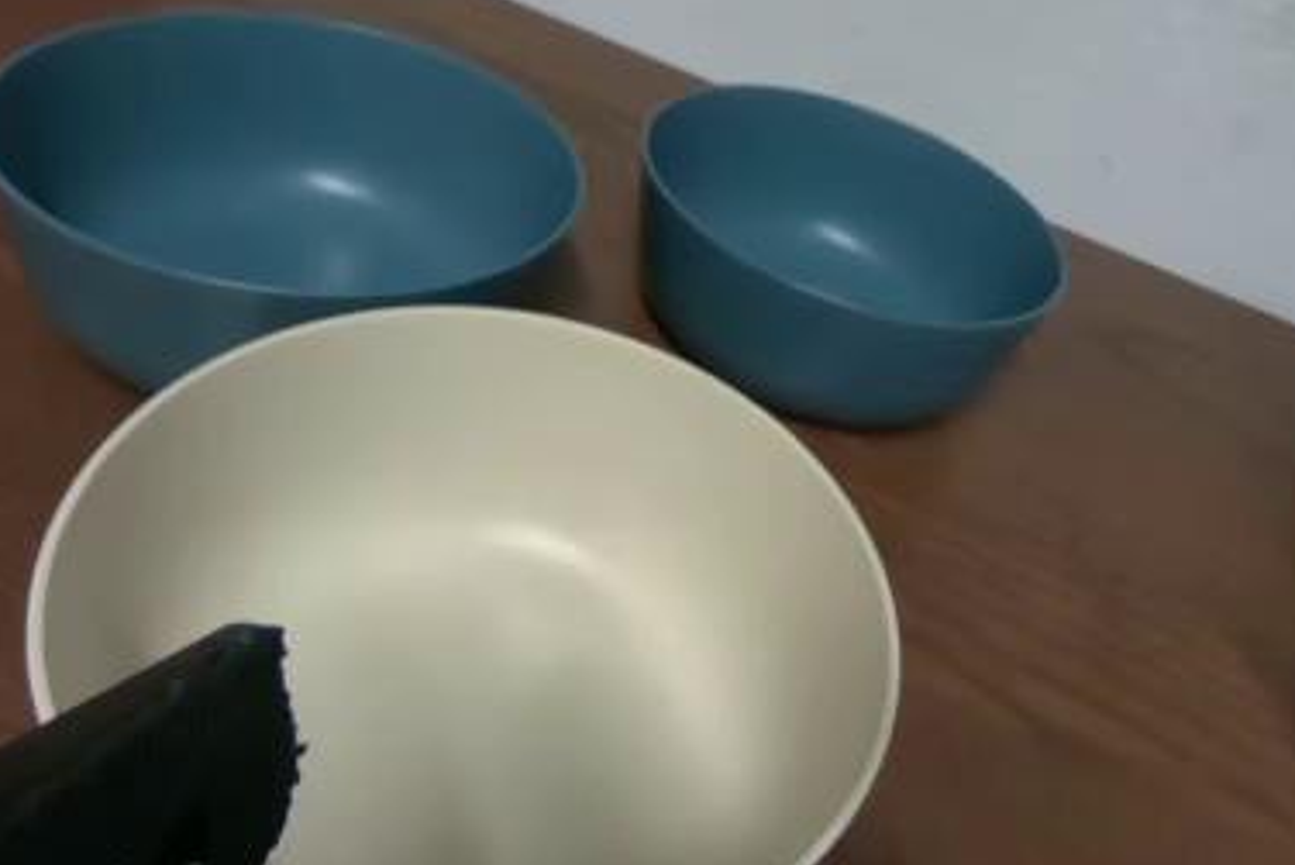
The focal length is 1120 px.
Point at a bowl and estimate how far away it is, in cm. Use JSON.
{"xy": [263, 170], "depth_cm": 40.1}
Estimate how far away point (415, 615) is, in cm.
27.8
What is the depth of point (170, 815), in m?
0.078
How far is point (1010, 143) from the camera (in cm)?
59.8
